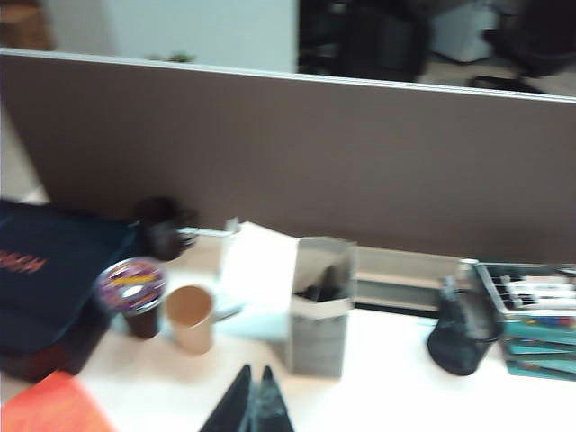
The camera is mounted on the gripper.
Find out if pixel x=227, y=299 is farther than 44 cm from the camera yes
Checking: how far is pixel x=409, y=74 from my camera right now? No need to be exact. around 140 cm
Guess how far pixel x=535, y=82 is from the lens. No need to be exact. around 247 cm
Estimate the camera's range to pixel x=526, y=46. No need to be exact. around 224 cm
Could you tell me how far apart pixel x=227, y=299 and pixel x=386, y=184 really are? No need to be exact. around 33 cm
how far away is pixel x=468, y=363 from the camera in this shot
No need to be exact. around 61 cm
